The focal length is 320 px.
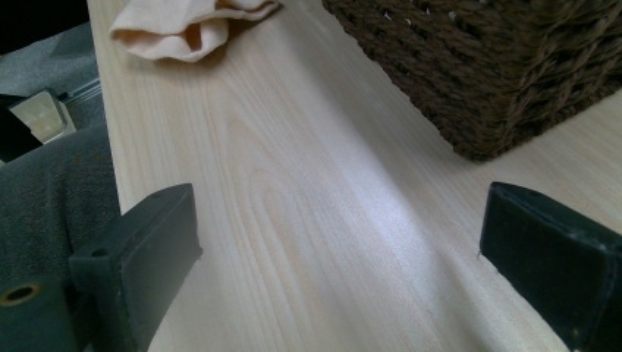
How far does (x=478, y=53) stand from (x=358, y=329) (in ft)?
0.345

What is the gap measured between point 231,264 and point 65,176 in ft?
0.740

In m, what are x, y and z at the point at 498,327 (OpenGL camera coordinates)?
(0.066, -0.053, -0.111)

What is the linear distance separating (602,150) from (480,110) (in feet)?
0.219

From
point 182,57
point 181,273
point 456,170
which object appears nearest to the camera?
point 181,273

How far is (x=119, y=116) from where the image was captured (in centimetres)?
19.5

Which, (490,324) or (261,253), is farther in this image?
(261,253)

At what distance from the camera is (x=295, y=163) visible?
0.157 meters

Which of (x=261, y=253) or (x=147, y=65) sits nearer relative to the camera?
(x=261, y=253)

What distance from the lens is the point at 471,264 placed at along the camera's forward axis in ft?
0.400

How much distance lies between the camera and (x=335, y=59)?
186 mm

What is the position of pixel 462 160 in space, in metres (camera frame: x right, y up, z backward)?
(0.069, 0.007, -0.143)

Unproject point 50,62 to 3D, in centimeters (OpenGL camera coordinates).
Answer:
(-107.9, 47.1, -131.4)

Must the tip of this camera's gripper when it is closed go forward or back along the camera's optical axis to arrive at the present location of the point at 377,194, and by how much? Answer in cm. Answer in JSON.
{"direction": "forward", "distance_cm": 3.0}

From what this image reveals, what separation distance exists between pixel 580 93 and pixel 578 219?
0.308ft

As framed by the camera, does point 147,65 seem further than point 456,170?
Yes

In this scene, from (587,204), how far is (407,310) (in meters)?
0.085

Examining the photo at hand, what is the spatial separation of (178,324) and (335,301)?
0.065m

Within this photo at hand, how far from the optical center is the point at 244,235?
144mm

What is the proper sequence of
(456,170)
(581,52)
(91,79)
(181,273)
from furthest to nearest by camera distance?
(91,79), (456,170), (581,52), (181,273)

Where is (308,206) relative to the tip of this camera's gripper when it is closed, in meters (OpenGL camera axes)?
(-0.010, -0.007, -0.033)

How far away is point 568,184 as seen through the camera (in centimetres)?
13.2

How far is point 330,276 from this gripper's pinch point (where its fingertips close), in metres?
0.038

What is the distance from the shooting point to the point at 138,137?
18.4 cm

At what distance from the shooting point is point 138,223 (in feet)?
0.231

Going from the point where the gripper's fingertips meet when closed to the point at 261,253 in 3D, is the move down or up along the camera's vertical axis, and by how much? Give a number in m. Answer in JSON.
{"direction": "down", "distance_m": 0.027}

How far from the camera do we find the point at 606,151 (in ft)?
0.449
